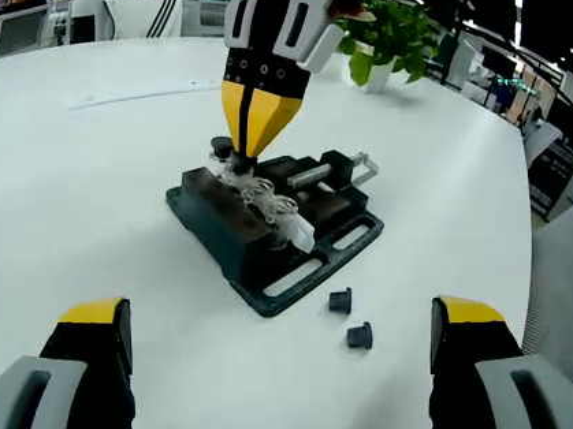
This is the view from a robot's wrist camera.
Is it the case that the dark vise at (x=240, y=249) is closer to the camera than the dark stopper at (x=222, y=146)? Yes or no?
yes

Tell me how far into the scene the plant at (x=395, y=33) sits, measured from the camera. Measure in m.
0.596 metres

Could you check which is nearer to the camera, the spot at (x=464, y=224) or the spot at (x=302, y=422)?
the spot at (x=302, y=422)

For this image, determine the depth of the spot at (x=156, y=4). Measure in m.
0.774 metres

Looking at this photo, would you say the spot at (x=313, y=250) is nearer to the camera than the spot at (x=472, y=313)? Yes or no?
no

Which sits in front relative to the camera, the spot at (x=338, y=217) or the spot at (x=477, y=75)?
the spot at (x=338, y=217)

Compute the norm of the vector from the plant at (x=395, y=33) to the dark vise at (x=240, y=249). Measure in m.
0.710 metres

